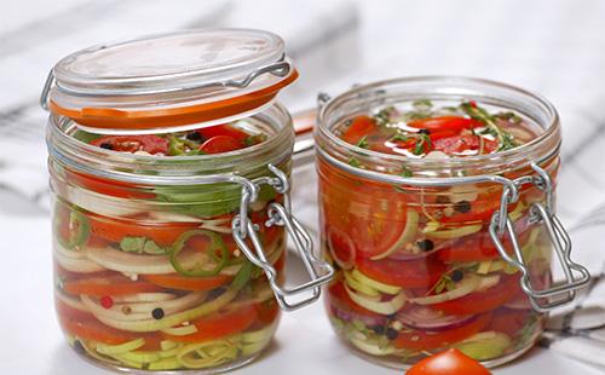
[request] The glass jar near (441, 230) less wide than 20cm?
[reply] yes
[request] Guess how far the glass lid is from the lens. Reply in plain English.
[reply] Roughly 76.3cm.
[request] What's the actual width across the green chili slice near (211, 252)? Reply in plain English.
[reply] Best guess: 2.4cm.
[request] Tell me the actual length of the glass lid. Reply in plain English.
[reply] Around 10.2cm, longest side.
